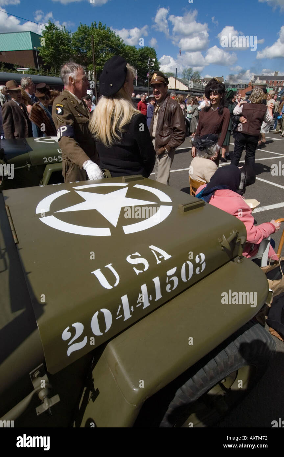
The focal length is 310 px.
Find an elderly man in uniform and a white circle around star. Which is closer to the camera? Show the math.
Elderly man in uniform: pixel (75, 127), depth ≈ 242.8 cm
White circle around star: pixel (105, 208), depth ≈ 159.2 cm
Depths: 159.2 < 242.8
Answer: white circle around star
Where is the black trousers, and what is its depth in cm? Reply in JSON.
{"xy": [248, 147], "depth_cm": 439.7}
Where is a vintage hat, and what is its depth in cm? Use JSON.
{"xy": [112, 76], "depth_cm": 197.0}
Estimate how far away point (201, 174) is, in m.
2.92
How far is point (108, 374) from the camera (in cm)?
121.8
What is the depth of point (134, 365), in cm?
119.0
